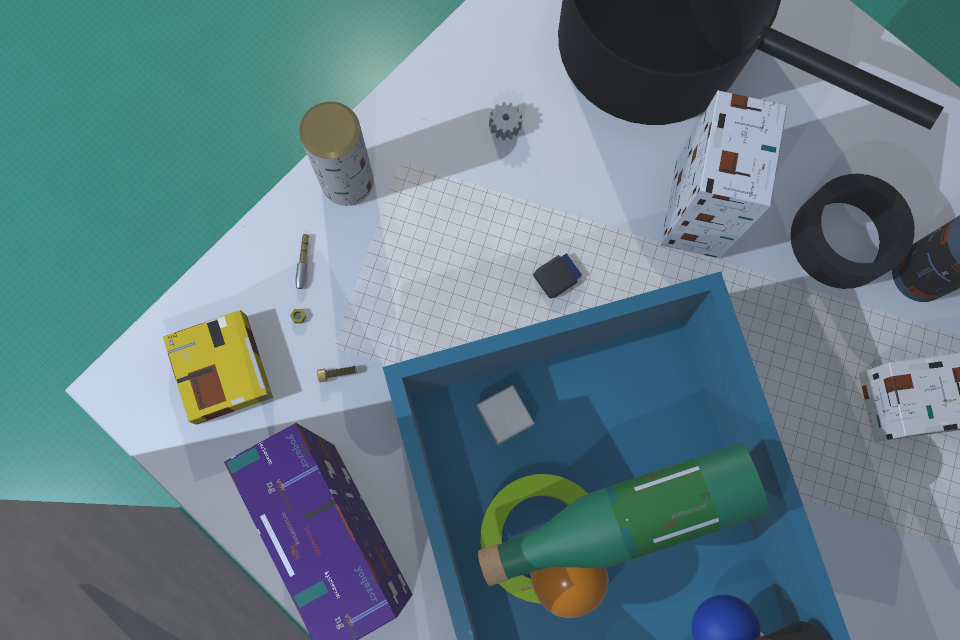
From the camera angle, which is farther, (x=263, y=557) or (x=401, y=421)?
(x=263, y=557)

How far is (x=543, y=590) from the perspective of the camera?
79.4 cm

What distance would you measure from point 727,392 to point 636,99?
0.295 metres

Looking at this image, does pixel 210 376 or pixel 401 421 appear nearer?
pixel 401 421

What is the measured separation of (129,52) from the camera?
5.864 feet

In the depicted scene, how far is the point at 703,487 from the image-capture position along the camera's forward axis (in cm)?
74.1

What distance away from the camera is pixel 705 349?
0.876 meters

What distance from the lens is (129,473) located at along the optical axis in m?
1.627

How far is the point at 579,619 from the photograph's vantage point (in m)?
0.868

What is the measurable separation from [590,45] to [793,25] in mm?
261

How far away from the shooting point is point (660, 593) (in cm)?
87.4

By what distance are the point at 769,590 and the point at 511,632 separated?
24.1cm

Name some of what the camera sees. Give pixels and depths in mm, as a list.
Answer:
- bolt [334, 373]: 905 mm

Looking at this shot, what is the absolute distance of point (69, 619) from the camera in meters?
0.884

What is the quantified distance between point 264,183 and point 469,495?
3.346ft

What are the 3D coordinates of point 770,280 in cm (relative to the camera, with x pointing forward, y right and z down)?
(94.0, 28.7, -3.9)

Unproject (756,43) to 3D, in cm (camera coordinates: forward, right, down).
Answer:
(86.7, 25.2, -25.2)

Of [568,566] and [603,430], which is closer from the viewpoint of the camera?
[568,566]
